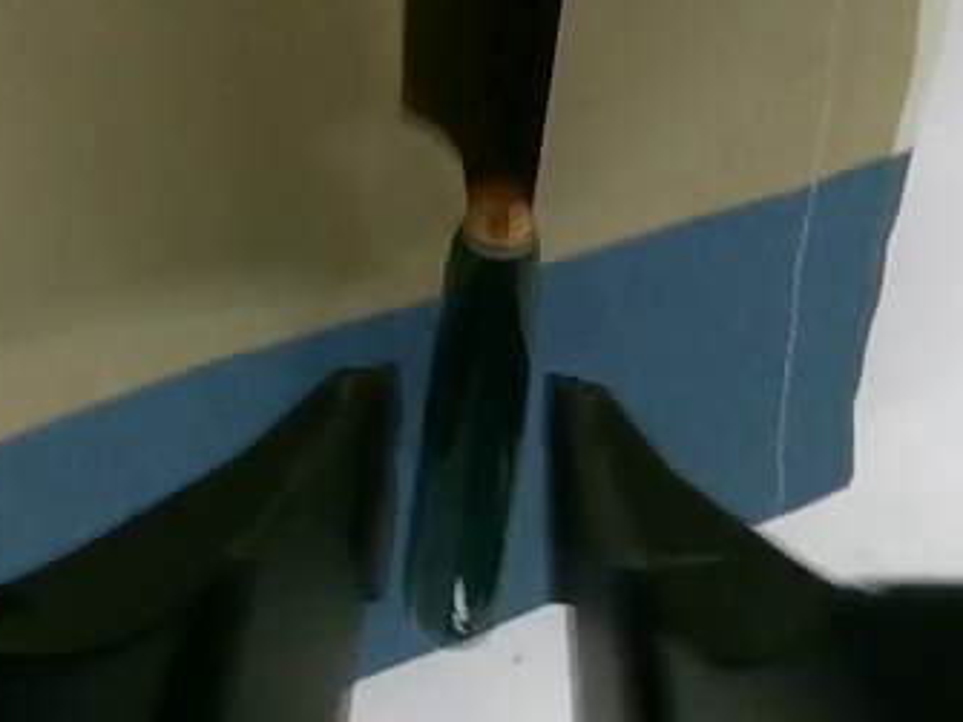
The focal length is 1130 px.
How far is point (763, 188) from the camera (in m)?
0.185
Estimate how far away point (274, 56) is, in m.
0.135
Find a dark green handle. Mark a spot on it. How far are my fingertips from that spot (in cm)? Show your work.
Where the fingertips would meet: pixel (462, 399), depth ≈ 14.9 cm
Dark green handle: pixel (467, 435), depth ≈ 16.3 cm
Ahead = object depth − fingertip depth = 16.3 − 14.9 = 1.4 cm
Right of the fingertips ≈ 0.0 cm
Down from the fingertips ≈ 0.7 cm
Total distance = √(ahead² + right² + down²) = √(1.4² + 0.0² + 0.7²) = 1.6 cm
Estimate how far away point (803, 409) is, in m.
0.228
